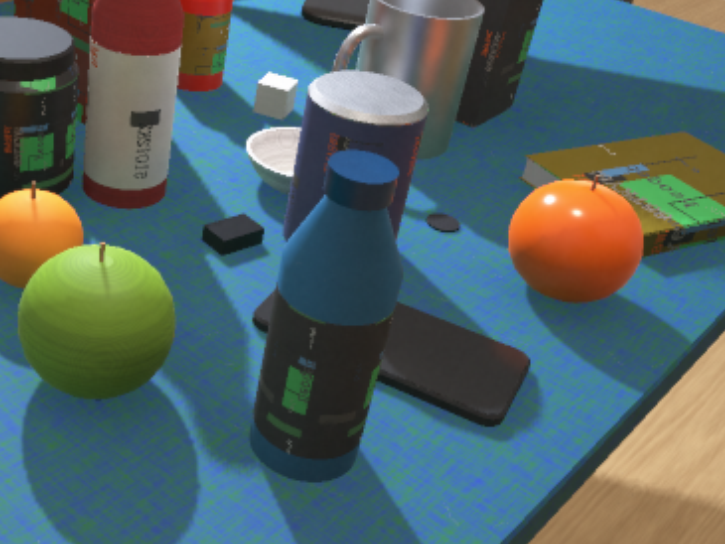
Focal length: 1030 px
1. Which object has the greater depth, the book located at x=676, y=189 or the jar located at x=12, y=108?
the book
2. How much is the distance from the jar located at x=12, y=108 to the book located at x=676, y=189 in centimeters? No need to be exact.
49 cm
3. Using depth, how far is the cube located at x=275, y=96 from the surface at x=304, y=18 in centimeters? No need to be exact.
26 cm
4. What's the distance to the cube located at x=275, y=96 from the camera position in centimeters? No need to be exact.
83 cm
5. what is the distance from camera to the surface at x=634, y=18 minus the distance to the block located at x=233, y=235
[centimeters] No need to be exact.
59 cm
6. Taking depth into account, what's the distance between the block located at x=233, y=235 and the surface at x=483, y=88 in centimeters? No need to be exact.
31 cm
